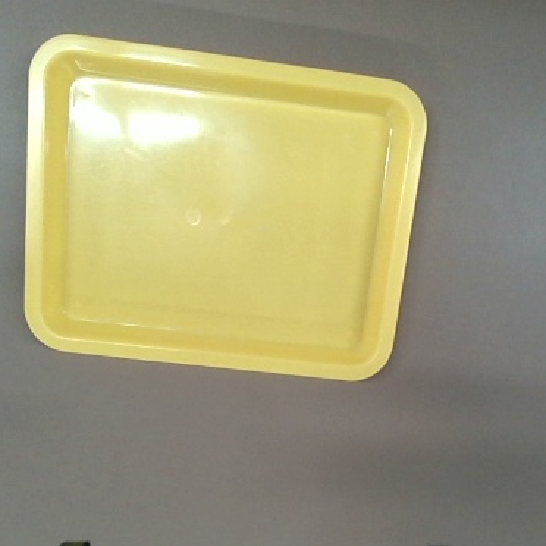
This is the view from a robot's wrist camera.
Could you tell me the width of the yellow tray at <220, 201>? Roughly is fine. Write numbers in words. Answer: three hundred thirty-five millimetres
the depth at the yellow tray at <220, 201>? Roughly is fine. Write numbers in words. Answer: five hundred seventeen millimetres
